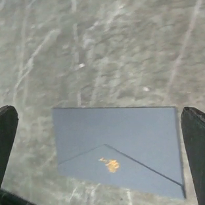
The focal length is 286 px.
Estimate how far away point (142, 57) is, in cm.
35.4
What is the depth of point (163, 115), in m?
0.343
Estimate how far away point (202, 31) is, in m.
0.306
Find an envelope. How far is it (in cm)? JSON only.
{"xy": [122, 140], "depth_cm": 38.4}
